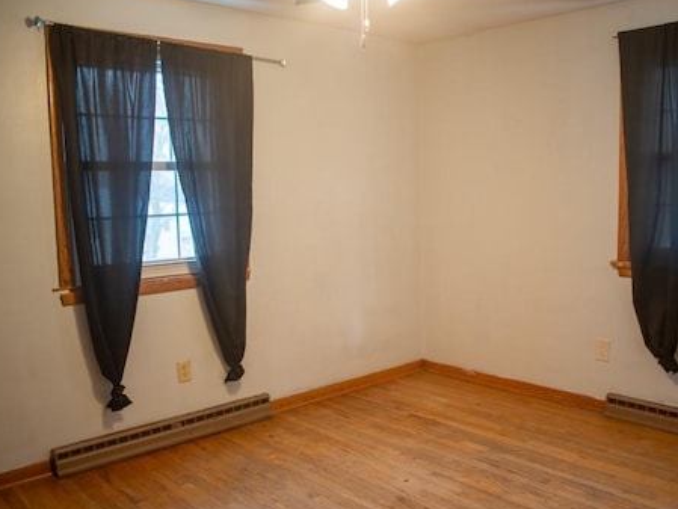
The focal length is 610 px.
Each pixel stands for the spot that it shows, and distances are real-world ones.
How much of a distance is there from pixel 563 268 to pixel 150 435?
8.79ft

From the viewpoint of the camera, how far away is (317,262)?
4162mm

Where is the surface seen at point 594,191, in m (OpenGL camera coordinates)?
(1.58, 0.39, -3.68)

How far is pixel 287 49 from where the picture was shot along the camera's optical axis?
3913 millimetres

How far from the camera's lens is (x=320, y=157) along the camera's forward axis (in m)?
4.13

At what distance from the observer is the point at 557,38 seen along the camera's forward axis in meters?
3.78

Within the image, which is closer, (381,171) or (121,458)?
(121,458)

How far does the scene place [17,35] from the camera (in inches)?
120

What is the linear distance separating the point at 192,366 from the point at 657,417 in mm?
2732

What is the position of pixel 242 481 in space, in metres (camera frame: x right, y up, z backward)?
(-0.47, -1.12, -3.07)

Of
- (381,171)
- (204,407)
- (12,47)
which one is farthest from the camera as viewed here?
(381,171)

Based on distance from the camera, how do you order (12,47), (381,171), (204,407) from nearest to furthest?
(12,47)
(204,407)
(381,171)

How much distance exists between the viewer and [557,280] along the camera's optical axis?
3892 mm

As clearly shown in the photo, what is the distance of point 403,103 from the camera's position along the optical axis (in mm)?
4604

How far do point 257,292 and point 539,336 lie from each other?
1891mm

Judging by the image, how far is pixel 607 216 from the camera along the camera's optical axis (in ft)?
11.9

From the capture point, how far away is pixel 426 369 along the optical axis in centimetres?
480

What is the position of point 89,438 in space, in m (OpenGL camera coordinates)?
(-1.30, -0.97, -3.32)

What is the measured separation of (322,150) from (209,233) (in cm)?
103

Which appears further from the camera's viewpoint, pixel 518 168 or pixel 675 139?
pixel 518 168

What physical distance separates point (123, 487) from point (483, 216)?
2801 millimetres

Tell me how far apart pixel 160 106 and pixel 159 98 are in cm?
4

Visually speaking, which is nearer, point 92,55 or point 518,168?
point 92,55
